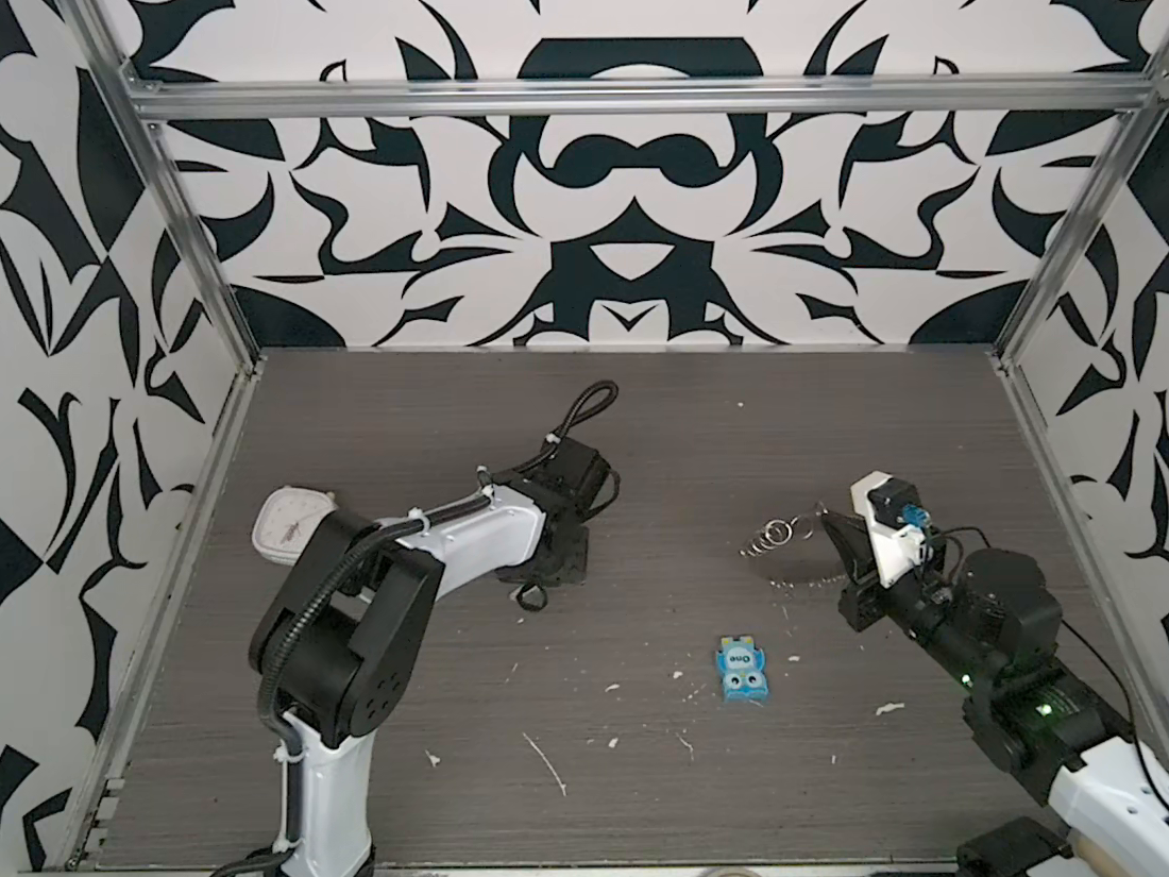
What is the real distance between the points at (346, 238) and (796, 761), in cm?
87.1
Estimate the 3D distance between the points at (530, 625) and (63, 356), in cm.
58.5
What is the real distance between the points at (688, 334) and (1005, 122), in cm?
49.9
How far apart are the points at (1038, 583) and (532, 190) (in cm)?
76.0
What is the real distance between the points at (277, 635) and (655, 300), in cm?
80.6
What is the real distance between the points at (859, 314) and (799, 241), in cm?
17.4
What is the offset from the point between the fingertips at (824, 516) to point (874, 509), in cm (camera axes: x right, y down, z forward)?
0.8, -1.7, -11.6
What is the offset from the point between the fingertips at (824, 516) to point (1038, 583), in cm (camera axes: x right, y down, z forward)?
9.8, 2.7, -19.6
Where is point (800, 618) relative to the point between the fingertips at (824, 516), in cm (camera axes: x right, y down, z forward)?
2.2, 13.8, 17.6
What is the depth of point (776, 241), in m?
1.12
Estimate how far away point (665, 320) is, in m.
1.24
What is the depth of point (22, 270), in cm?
79.1
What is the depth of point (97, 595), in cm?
89.9
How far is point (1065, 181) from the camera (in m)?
1.05
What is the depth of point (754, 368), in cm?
126.1
